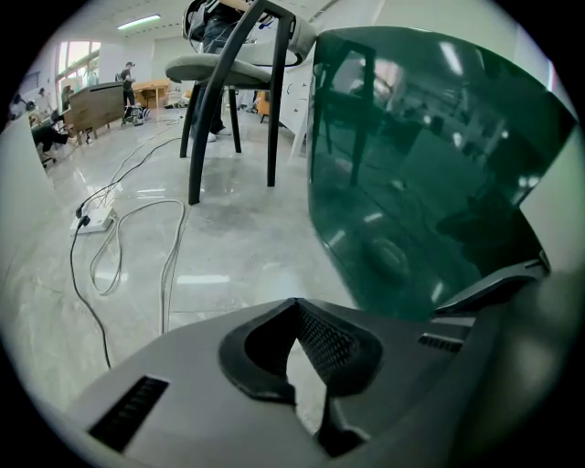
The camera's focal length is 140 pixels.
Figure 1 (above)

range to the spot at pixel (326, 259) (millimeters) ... 414
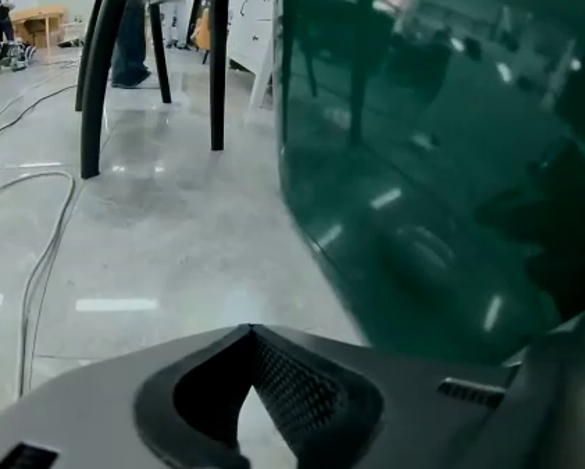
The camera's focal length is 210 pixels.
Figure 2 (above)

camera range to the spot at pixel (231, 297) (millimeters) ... 274
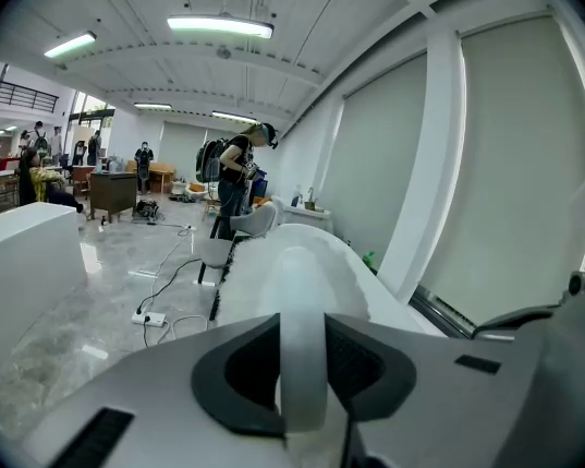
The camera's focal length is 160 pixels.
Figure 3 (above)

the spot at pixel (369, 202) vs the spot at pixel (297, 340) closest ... spot at pixel (297, 340)
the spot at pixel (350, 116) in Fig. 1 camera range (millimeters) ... 221
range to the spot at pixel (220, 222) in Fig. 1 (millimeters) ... 388
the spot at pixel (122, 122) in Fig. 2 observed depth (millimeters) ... 439
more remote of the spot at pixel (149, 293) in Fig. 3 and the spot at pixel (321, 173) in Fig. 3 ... spot at pixel (321, 173) in Fig. 3
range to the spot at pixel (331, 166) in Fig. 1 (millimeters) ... 324
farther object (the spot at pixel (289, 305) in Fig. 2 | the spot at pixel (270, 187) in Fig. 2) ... spot at pixel (270, 187) in Fig. 2
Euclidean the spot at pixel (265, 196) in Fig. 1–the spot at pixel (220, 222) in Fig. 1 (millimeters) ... 210
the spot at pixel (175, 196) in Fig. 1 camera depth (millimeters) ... 392
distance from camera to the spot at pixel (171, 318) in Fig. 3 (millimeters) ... 861
